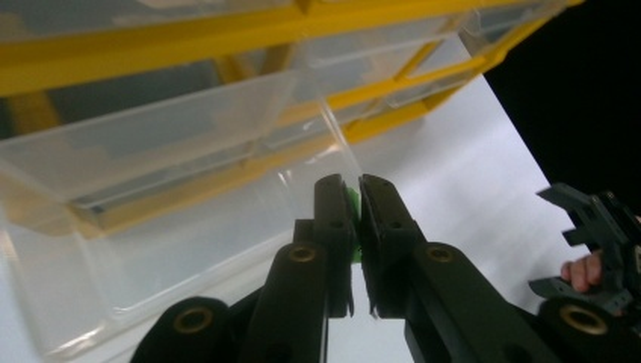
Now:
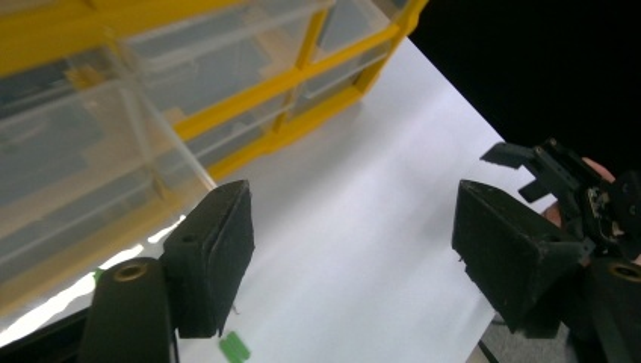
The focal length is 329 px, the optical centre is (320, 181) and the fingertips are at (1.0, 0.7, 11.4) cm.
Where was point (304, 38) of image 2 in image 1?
[410, 59]
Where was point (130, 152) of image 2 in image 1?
[251, 126]
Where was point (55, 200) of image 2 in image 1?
[188, 152]
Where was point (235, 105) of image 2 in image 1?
[337, 100]
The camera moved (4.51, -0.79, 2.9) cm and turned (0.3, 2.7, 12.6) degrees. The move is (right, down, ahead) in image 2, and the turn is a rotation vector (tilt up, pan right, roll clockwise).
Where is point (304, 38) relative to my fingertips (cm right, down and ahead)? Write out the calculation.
In image 1: (410, 59)
Lens distortion: small
With the camera's turn undone = (410, 59) rotated by (-0.3, -2.7, -12.6) degrees = (365, 47)
Disparity in x = 365 - 304 = 61 px
Pixels from centre = 365 - 320 = 45 px
Depth = (focal length × move right - pixels from centre × move ahead) / disparity = (329 × 4.51 - 45 × 2.9) / 61 = (1483.79 - 130.5) / 61 = 1353.29 / 61 = 22.2 cm
Right of the camera = (x - centre x) × depth / focal length = (304 - 320) × 22.2 / 329 = -1.1 cm
Down from the camera = (y - centre y) × depth / focal length = (38 - 181) × 22.2 / 329 = -9.6 cm
Offset = (right, down, depth) - fingertips = (-1.1, -9.6, 22.2) - (1.0, 0.7, 11.4) = (-2.1, -10.3, 10.8) cm
Between the fingers? no
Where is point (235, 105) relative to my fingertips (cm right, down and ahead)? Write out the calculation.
In image 1: (337, 100)
Lens distortion: small
With the camera's turn undone = (337, 100) rotated by (-0.3, -2.7, -12.6) degrees = (304, 102)
Disparity in x = 304 - 235 = 69 px
Pixels from centre = 304 - 320 = -16 px
Depth = (focal length × move right - pixels from centre × move ahead) / disparity = (329 × 4.51 - (-16) × 2.9) / 69 = (1483.79 - (-46.4)) / 69 = 1530.19 / 69 = 22.2 cm
Right of the camera = (x - centre x) × depth / focal length = (235 - 320) × 22.2 / 329 = -5.7 cm
Down from the camera = (y - centre y) × depth / focal length = (105 - 181) × 22.2 / 329 = -5.1 cm
Offset = (right, down, depth) - fingertips = (-5.7, -5.1, 22.2) - (1.0, 0.7, 11.4) = (-6.7, -5.8, 10.8) cm
Between the fingers? no
